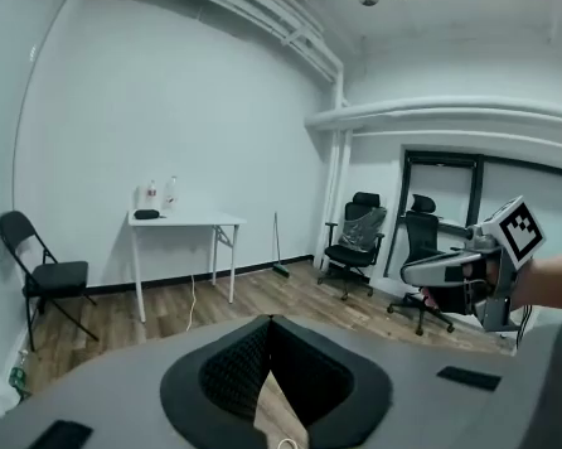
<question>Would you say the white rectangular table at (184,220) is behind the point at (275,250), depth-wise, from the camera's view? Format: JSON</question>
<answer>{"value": false}</answer>
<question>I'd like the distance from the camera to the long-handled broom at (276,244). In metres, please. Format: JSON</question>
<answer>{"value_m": 2.592}</answer>
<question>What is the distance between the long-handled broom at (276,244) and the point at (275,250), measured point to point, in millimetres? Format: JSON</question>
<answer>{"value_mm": 90}</answer>
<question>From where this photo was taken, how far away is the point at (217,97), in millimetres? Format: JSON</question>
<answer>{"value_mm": 1611}</answer>
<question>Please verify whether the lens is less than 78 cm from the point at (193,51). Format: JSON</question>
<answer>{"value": false}</answer>
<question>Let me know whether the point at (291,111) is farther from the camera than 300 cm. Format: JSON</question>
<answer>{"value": false}</answer>
